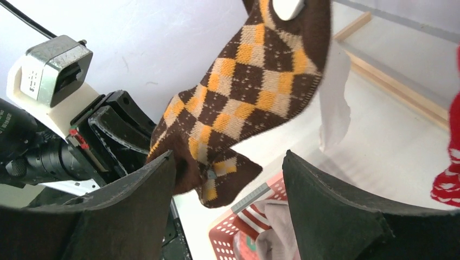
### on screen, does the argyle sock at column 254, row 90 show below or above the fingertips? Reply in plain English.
In the photo, the argyle sock at column 254, row 90 is above the fingertips.

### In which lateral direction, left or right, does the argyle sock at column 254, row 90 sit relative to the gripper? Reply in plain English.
Easy: right.

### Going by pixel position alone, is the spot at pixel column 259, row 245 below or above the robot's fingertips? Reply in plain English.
The spot at pixel column 259, row 245 appears below the robot's fingertips in the image.

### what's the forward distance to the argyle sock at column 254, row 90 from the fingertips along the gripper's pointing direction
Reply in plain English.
1.2 cm forward.

